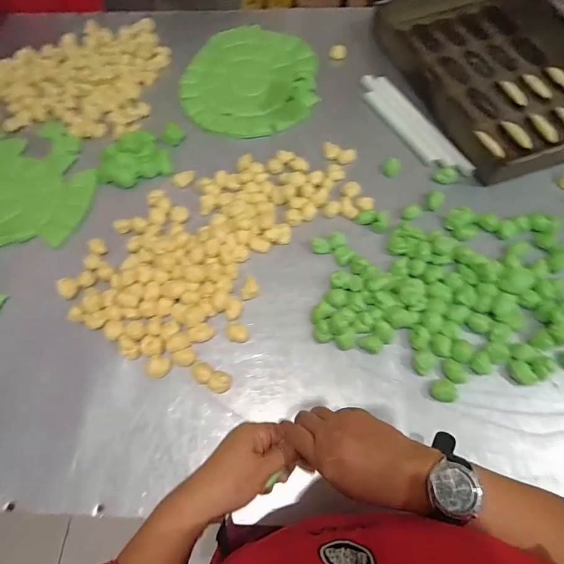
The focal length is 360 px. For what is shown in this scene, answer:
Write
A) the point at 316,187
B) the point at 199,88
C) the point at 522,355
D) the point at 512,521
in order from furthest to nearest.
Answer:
1. the point at 199,88
2. the point at 316,187
3. the point at 522,355
4. the point at 512,521

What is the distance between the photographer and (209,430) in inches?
19.70

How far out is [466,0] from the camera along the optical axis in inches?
35.90

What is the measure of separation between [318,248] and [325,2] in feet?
5.837

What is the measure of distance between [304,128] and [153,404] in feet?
2.146

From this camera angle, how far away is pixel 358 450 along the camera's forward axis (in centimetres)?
31.8

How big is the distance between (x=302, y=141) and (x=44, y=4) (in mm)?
1050

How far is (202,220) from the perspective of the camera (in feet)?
2.184

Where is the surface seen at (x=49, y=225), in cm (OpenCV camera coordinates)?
(-42.2, -10.2, 65.5)

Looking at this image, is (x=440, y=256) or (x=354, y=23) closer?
(x=440, y=256)

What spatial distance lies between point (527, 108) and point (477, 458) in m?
0.687

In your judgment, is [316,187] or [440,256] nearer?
[440,256]

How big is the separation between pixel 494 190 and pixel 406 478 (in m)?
0.593

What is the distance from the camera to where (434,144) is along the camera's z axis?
0.686 metres

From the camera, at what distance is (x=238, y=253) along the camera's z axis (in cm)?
59.6

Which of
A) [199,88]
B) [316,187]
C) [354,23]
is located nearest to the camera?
[316,187]

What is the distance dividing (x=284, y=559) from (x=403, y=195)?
65.0cm

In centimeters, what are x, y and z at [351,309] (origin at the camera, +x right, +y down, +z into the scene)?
(10.7, 4.2, 55.4)

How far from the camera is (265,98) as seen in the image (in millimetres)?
773

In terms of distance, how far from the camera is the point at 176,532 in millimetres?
306

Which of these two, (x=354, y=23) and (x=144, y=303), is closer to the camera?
(x=144, y=303)

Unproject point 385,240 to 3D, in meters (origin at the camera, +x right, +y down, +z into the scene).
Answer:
(0.175, -0.070, 0.613)

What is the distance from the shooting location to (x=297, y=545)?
25.1 centimetres
